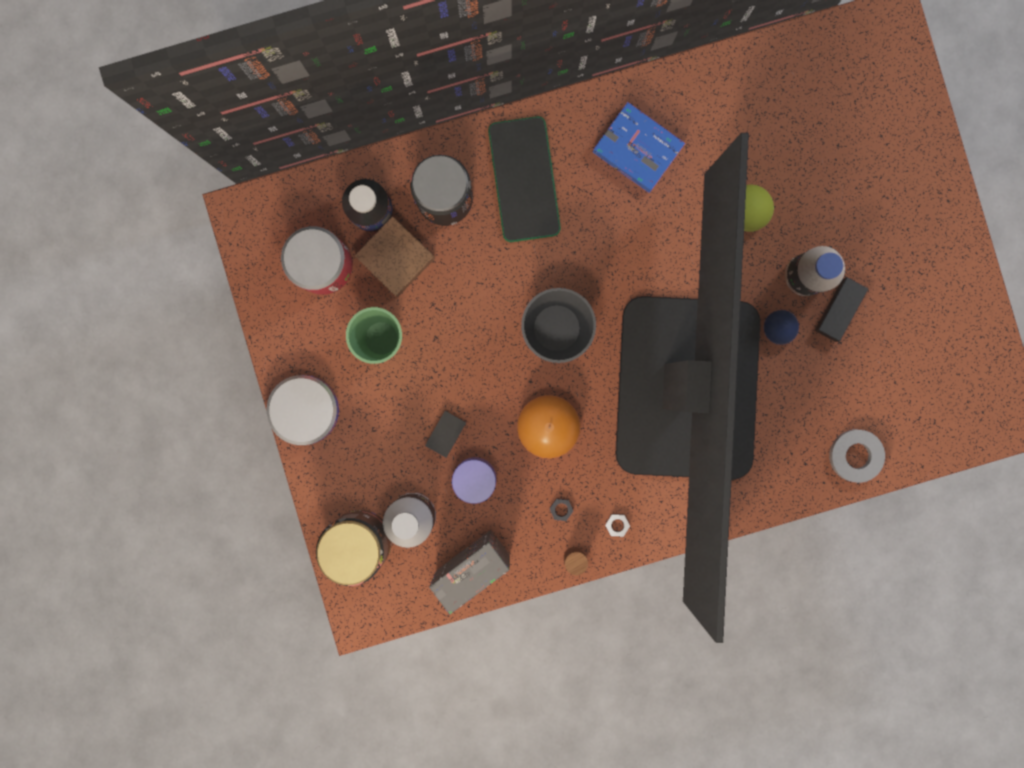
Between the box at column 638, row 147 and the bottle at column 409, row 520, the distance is 53 centimeters.
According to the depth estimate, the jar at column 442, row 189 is 187 centimeters from the camera.
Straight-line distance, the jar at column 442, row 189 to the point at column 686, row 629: 118 centimeters.
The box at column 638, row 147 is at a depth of 199 centimeters.
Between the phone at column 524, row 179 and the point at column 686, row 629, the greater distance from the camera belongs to the point at column 686, row 629.
